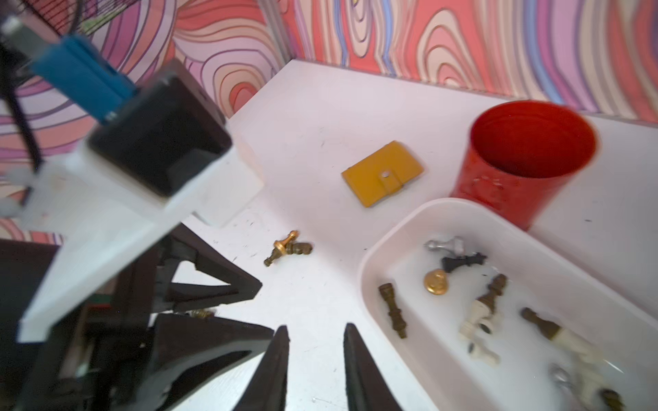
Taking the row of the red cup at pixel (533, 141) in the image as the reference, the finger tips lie below it.
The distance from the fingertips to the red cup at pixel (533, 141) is 30.8 cm.
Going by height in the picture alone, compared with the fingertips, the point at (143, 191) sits higher.
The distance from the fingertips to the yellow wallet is 30.3 cm.
